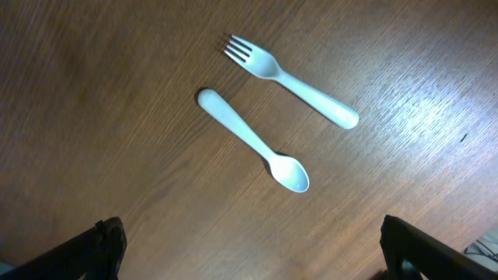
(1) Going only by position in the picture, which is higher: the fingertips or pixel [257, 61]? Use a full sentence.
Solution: Pixel [257, 61] is higher in the picture.
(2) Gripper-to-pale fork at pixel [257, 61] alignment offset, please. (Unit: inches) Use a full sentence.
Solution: The lateral and vertical move bringing the gripper in line with the pale fork at pixel [257, 61] is 0.4 inches to the right and 1.5 inches up.
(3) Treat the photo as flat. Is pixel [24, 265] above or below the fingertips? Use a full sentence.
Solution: In the photo, pixel [24, 265] is below the fingertips.
